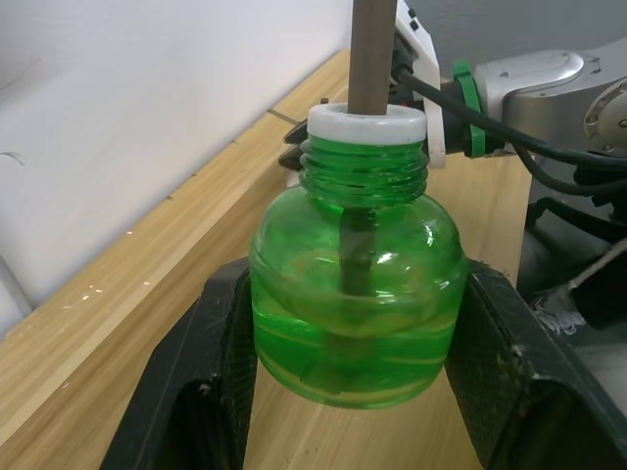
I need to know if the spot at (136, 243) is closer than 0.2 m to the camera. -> No.
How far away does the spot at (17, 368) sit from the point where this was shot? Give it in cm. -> 23.6
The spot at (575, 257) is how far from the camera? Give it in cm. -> 91.1
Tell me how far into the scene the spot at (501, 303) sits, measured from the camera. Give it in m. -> 0.069
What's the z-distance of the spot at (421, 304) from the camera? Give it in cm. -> 6.6
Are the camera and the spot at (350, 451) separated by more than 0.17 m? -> Yes.
